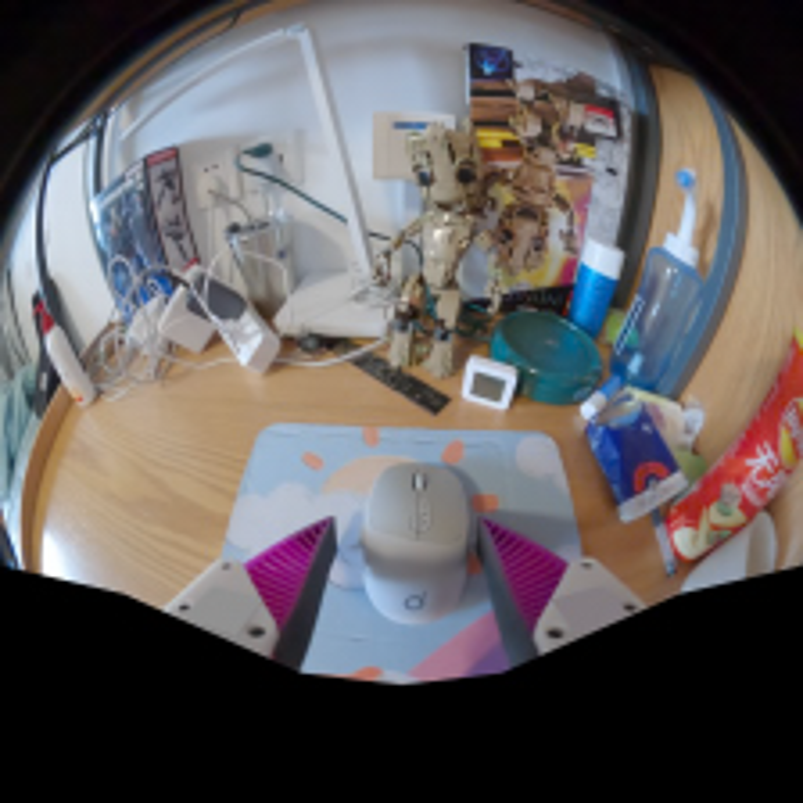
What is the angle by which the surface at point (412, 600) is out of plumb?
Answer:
40°
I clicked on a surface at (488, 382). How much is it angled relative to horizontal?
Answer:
89°
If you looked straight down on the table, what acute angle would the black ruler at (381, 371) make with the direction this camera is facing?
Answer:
48°
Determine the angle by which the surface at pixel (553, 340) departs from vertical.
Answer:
79°
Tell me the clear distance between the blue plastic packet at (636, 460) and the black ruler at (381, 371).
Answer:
0.125m
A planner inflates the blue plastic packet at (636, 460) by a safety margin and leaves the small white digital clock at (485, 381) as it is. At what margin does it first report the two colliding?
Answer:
0.074m
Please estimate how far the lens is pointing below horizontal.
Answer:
48°
